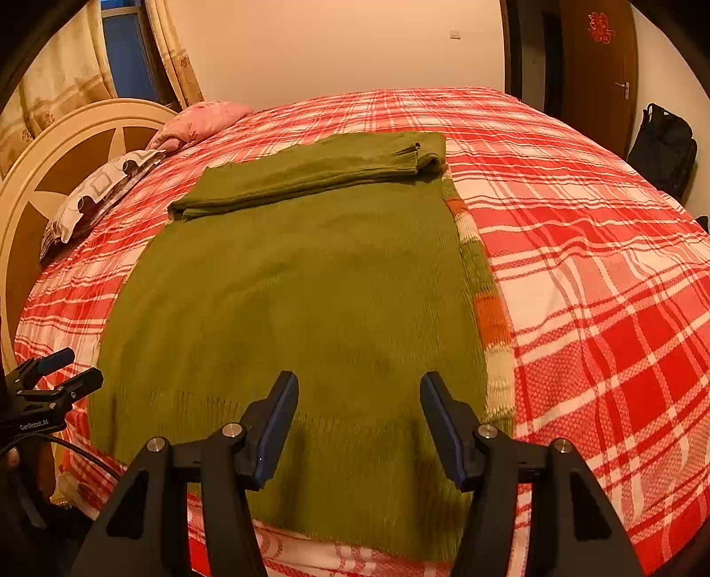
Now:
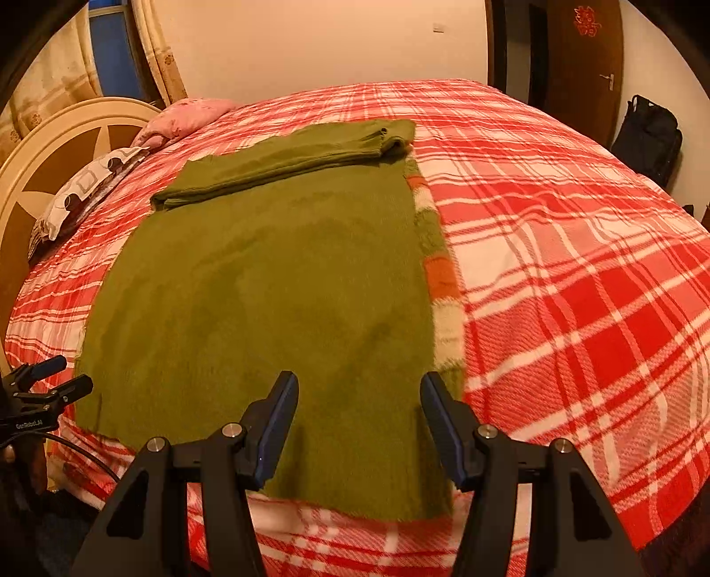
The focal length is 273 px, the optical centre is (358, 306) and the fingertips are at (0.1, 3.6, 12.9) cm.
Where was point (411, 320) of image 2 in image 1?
[459, 364]
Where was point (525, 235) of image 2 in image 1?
[569, 271]
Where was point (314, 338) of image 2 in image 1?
[353, 376]
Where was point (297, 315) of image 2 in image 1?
[333, 348]
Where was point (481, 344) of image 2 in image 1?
[529, 390]
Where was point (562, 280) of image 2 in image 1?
[603, 321]
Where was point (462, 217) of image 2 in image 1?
[506, 248]
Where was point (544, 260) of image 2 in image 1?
[587, 299]
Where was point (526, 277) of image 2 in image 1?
[572, 319]
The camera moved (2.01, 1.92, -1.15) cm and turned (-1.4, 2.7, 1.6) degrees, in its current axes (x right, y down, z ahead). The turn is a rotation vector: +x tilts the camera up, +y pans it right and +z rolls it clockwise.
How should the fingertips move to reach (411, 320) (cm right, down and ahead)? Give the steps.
In image 1: (459, 364)
Lens distortion: too large to triangulate
Estimated depth ≈ 15.4 cm
Right of the camera = (x - centre x) × depth / focal length = (411 - 358) × 15.4 / 273 = 3.0 cm
Down from the camera = (y - centre y) × depth / focal length = (320 - 306) × 15.4 / 273 = 0.8 cm
Offset = (right, down, depth) - fingertips = (3.0, 0.8, 15.4) - (0.1, 3.6, 12.9) = (2.9, -2.8, 2.5) cm
Between the fingers? no
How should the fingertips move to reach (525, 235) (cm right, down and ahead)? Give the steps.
In image 1: (569, 271)
Lens distortion: too large to triangulate
Estimated depth ≈ 17.2 cm
Right of the camera ≈ 12.6 cm
Down from the camera ≈ -5.3 cm
Offset = (right, down, depth) - fingertips = (12.6, -5.3, 17.2) - (0.1, 3.6, 12.9) = (12.5, -8.9, 4.3) cm
Between the fingers? no
